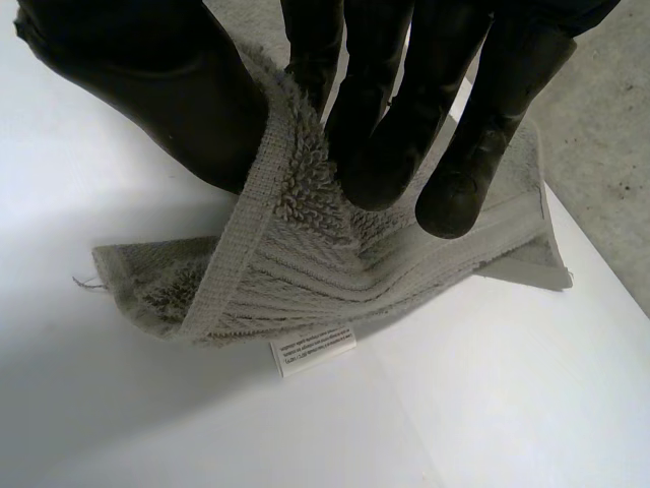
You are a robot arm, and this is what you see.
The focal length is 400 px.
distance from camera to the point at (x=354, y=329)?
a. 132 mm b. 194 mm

b

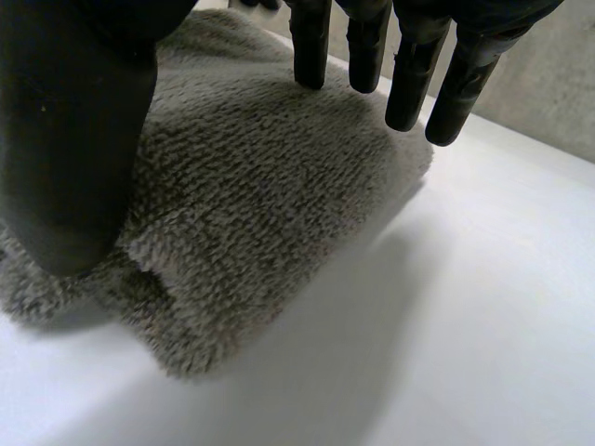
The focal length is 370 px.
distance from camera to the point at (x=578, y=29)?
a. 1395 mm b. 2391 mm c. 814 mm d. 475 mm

d

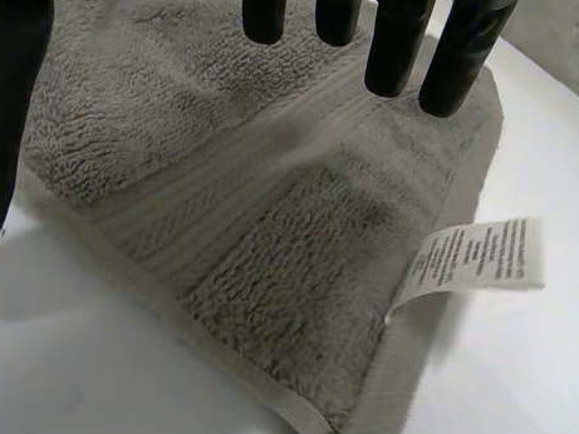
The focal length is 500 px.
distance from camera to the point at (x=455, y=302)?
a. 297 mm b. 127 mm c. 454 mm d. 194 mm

d

